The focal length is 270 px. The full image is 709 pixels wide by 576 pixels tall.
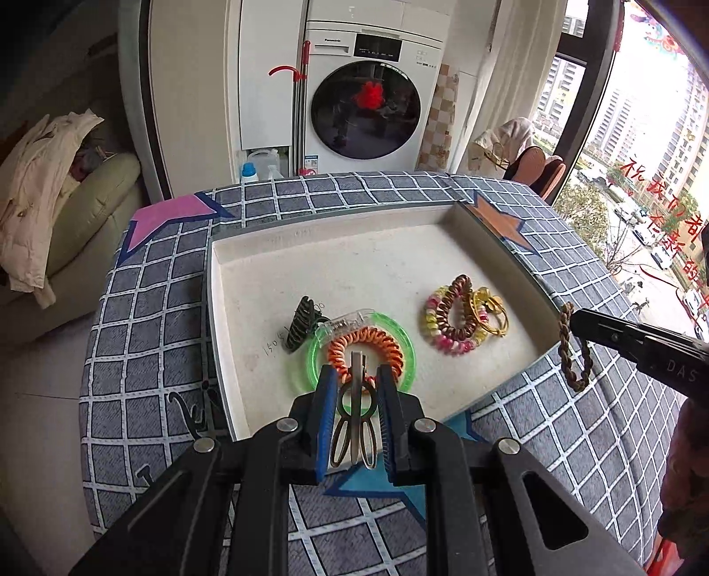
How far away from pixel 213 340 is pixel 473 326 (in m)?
0.205

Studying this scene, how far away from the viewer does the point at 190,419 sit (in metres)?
0.159

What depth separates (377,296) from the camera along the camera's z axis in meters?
0.243

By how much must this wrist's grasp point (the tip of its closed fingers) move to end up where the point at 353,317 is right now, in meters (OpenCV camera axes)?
(-0.002, -0.025, 0.064)

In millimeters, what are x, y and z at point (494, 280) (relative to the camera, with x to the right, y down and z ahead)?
(155, -25, 280)

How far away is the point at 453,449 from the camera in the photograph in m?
0.066

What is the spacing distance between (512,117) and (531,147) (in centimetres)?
33.1

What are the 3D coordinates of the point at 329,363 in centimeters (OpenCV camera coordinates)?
(-1.9, 4.2, 18.8)

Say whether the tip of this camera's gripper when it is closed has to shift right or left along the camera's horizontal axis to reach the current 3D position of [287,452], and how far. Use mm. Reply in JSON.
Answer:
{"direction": "left", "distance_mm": 20}

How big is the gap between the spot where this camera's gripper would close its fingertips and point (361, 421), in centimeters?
2.3

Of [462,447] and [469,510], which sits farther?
[462,447]

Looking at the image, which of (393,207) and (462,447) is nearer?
(462,447)

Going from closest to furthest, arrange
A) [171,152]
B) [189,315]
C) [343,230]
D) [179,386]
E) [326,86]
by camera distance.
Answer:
[179,386] < [189,315] < [343,230] < [171,152] < [326,86]

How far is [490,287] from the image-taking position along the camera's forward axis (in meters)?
0.272

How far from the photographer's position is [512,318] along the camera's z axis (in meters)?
0.249

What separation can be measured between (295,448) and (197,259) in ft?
0.823

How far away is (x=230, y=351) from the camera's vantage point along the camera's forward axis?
195 mm

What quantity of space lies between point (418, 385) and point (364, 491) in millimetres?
88

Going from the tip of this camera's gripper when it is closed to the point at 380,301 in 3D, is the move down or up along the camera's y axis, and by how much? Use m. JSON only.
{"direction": "up", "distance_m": 0.036}

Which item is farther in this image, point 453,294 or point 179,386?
point 453,294

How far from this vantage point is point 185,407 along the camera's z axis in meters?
0.164

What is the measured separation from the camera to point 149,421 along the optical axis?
15.0cm

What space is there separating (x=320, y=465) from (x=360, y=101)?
1257 mm

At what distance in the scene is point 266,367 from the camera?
0.627 feet

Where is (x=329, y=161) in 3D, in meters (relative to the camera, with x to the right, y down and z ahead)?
(-0.130, -0.662, 1.158)

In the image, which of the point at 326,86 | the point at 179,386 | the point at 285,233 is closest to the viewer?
the point at 179,386

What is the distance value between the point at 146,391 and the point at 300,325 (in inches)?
5.65
